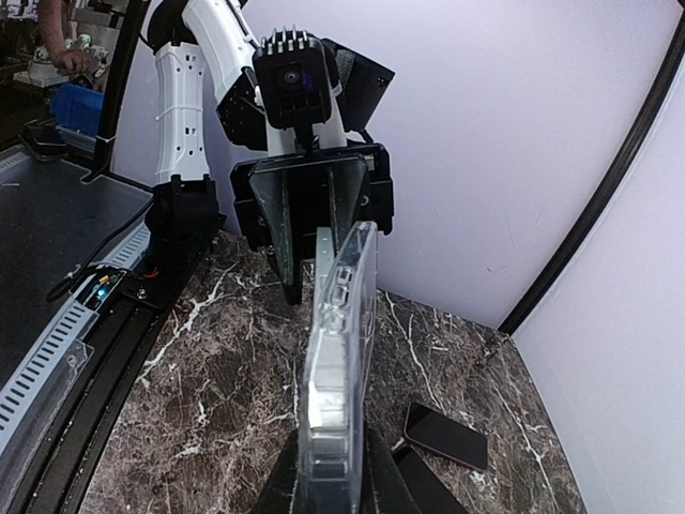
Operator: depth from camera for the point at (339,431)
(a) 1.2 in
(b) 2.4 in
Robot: b
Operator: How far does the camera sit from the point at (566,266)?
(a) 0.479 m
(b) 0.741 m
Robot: b
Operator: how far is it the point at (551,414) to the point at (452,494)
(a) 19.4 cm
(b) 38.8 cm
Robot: b
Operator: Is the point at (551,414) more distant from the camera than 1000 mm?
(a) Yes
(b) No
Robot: b
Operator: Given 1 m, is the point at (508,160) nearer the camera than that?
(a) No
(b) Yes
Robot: b
